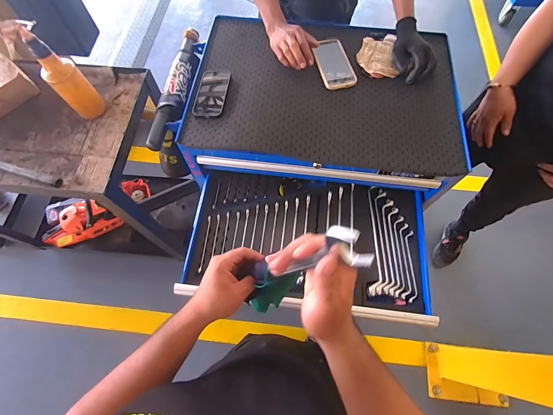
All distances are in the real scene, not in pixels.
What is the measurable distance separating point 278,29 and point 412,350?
4.688ft

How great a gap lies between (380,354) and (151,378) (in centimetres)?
118.7

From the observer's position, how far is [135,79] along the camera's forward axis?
3.139 feet

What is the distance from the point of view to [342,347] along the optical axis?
1.037 feet

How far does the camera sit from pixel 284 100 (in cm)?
71.2

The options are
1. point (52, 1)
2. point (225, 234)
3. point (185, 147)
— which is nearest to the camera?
point (185, 147)

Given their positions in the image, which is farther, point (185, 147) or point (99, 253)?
point (99, 253)

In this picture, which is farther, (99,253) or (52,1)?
(99,253)

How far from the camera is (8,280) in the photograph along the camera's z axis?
1.496 m

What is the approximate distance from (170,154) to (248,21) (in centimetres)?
46.4

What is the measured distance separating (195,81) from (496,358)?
63.54 inches

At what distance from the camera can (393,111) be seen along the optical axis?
0.718m

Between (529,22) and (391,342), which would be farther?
(391,342)

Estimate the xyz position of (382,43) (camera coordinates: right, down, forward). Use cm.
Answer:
(29.3, -45.3, 79.6)

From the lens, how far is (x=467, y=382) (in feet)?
4.320

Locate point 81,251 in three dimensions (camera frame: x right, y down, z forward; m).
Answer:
(-1.043, 0.237, 1.543)

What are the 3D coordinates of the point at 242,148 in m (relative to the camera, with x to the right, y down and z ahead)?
(-0.078, -0.133, 0.649)

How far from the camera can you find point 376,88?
74.4cm

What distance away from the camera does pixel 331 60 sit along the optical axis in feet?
2.529

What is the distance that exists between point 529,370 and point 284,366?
1321mm

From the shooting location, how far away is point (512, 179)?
3.538ft

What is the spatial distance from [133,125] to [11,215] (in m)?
1.321

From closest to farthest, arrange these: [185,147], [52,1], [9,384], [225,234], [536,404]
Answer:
[185,147]
[225,234]
[52,1]
[536,404]
[9,384]
